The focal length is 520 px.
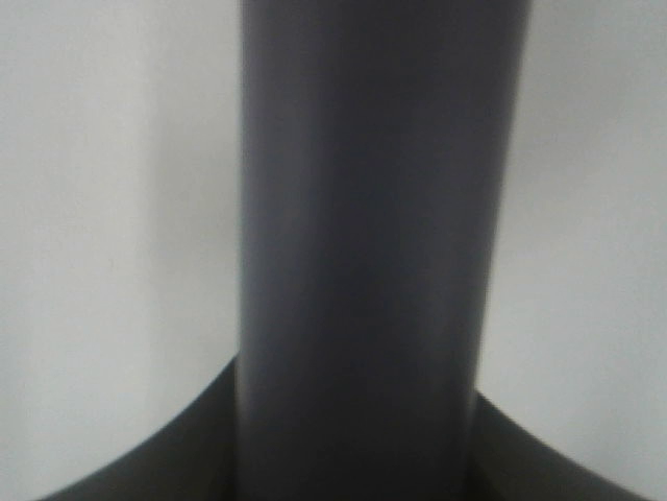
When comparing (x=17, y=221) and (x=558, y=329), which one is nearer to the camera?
(x=17, y=221)

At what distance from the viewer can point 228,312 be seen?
16.9cm

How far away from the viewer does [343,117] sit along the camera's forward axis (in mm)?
62

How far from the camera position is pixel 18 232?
0.153 m

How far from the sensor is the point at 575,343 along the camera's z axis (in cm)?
18.4

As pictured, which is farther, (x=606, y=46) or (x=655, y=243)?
(x=655, y=243)

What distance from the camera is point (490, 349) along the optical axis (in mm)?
182

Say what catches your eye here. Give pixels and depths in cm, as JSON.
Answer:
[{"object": "brush", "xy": [365, 262], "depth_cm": 6.4}]

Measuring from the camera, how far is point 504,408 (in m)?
0.194

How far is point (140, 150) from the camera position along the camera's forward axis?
0.479ft

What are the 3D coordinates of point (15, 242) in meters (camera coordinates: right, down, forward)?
(-0.093, 0.003, 0.154)

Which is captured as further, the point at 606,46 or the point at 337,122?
the point at 606,46

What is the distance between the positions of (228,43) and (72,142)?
51 millimetres

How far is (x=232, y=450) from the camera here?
0.072 m

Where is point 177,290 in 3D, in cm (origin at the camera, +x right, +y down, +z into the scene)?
(-4.9, 1.8, 16.4)

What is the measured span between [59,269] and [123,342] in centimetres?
3.1

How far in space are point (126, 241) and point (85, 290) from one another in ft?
0.071
